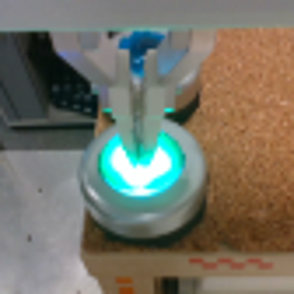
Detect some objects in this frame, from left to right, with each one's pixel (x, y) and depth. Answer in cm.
- black computer keyboard: [68, 89]; 180.3 cm
- round silver push light: [152, 197]; 17.9 cm

